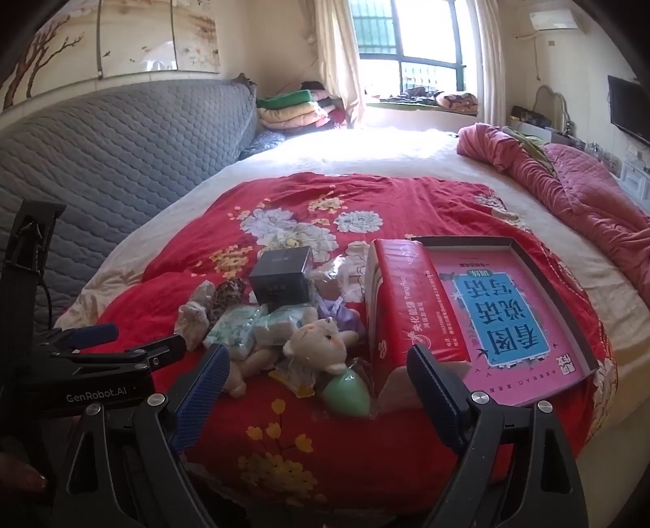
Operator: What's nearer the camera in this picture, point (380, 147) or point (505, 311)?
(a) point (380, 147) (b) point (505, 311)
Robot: (b)
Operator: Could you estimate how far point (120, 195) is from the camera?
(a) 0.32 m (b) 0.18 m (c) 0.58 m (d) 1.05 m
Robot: (c)
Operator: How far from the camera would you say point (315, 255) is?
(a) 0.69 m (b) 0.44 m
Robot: (b)
